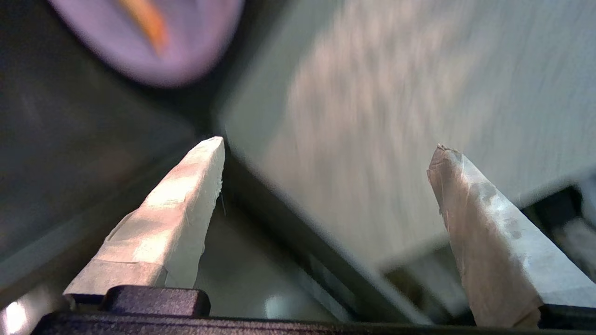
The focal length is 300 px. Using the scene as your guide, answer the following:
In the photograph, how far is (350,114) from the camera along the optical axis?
26.0cm

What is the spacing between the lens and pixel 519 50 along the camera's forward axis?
0.180 metres

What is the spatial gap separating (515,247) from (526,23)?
16.1cm

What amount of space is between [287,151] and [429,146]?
0.440 feet

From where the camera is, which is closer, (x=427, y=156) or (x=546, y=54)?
(x=546, y=54)

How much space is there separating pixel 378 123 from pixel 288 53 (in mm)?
98

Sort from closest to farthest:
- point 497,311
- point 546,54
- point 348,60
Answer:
point 497,311 → point 546,54 → point 348,60

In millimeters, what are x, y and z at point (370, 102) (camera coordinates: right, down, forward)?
(59, -56, 247)

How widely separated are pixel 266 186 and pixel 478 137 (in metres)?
0.201

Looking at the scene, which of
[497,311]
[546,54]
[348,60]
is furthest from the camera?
[348,60]

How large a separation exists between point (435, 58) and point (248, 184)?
0.685ft

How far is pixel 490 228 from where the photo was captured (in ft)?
0.276

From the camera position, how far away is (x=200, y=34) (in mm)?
210

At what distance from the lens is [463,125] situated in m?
0.221

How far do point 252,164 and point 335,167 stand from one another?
96mm

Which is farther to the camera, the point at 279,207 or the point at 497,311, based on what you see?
the point at 279,207

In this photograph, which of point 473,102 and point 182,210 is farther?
point 473,102

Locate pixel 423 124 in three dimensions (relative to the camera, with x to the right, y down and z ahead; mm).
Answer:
(98, -35, 236)

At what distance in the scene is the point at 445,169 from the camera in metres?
0.112

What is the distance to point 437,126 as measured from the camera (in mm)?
231

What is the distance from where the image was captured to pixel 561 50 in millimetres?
169

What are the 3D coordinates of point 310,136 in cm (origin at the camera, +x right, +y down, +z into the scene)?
(1.1, -3.2, 28.9)

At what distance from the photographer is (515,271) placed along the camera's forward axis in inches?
2.89
